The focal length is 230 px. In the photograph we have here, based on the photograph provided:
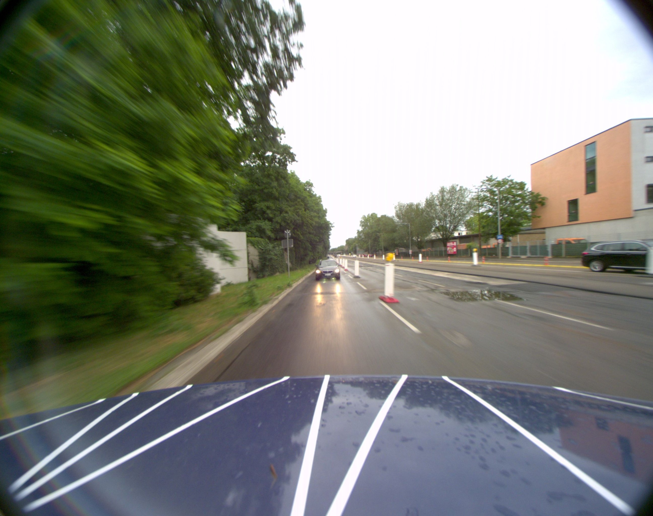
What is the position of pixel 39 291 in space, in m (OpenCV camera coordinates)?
(-3.23, 0.34, 2.57)

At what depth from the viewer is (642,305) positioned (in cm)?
645

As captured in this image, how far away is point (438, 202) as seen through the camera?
2120 inches

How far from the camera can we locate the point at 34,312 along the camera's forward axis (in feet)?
12.1

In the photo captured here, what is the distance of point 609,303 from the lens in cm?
678

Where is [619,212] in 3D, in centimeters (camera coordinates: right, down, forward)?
(3184, -529, 2503)

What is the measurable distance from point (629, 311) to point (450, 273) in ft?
37.4

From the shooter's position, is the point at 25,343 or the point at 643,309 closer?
the point at 25,343

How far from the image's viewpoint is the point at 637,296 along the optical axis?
288 inches

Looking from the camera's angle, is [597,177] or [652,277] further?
[597,177]

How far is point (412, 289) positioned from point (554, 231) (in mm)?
36455

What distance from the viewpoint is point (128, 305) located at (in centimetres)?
502

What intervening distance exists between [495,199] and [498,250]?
27.1 ft

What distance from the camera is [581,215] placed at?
2894 cm

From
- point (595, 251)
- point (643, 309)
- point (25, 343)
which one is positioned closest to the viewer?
point (25, 343)

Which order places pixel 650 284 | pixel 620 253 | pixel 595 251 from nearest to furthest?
pixel 650 284 → pixel 620 253 → pixel 595 251

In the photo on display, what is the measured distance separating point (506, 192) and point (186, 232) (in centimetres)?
4185

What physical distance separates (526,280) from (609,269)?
15.3ft

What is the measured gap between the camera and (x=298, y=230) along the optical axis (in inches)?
1106

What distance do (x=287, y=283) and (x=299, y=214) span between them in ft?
57.0

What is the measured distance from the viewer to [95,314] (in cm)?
442

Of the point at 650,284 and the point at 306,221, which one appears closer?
the point at 650,284

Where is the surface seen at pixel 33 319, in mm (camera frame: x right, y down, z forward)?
(-4691, 938, 3657)
